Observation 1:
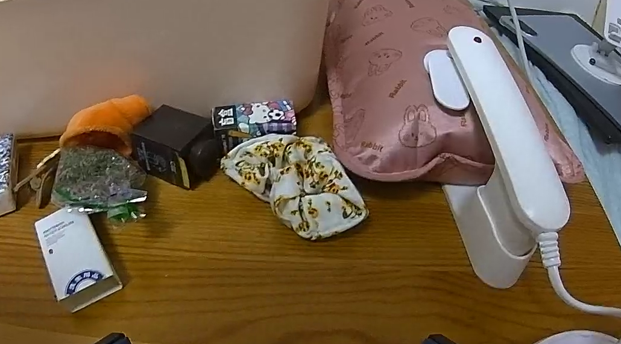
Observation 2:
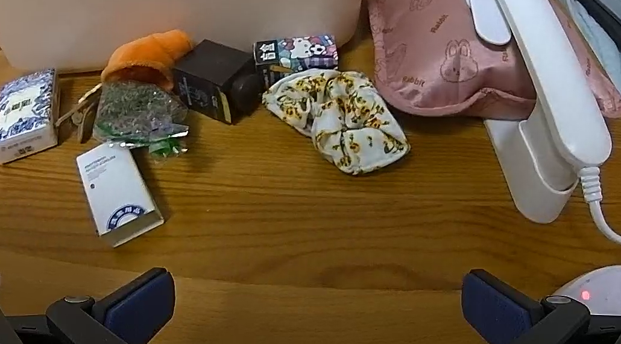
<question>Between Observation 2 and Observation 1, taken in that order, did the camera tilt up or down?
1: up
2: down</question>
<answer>1</answer>
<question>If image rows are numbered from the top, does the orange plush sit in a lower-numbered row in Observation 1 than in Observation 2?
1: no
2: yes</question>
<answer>1</answer>
